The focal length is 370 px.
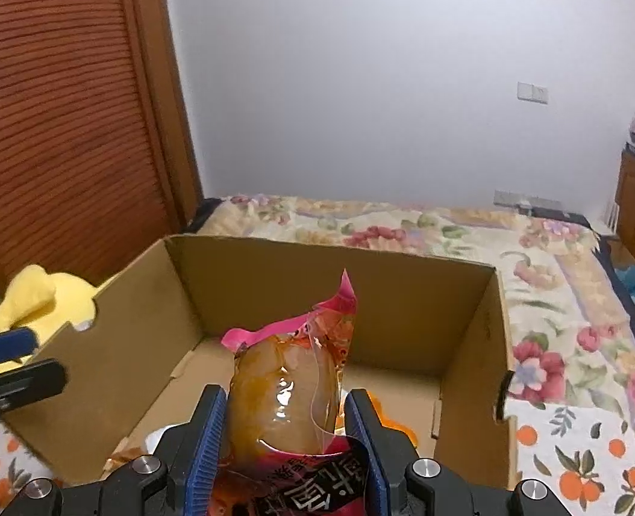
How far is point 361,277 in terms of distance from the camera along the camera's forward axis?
0.302m

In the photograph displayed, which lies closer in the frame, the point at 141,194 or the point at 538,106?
the point at 141,194

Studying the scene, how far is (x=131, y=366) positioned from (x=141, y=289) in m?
0.073

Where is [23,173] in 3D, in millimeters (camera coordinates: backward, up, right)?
(-670, 229, -695)

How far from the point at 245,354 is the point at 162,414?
251 mm

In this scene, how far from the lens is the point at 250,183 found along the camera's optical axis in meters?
2.270

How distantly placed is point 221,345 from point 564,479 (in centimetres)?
36.4

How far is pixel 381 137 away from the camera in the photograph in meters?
1.911

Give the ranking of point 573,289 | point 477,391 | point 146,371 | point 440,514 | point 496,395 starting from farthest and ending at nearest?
point 573,289, point 146,371, point 477,391, point 496,395, point 440,514

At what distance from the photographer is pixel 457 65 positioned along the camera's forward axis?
1593mm

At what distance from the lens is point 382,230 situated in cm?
121.2

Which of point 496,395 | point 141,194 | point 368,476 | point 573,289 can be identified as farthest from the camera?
point 141,194

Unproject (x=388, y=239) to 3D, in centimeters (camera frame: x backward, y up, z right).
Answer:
(-115.5, 5.9, 22.4)

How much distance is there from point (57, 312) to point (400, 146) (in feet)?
5.826

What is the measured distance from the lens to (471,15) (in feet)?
4.688

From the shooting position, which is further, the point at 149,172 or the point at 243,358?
the point at 149,172

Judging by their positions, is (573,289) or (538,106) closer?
(573,289)

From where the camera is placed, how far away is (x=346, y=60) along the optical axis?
68.26 inches

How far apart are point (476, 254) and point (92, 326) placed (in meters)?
1.037

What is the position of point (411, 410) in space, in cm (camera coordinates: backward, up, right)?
(-29.6, -13.0, 8.4)

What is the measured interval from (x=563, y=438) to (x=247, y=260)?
333 millimetres

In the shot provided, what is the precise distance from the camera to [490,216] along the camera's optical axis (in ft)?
4.045

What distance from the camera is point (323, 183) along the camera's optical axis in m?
2.147
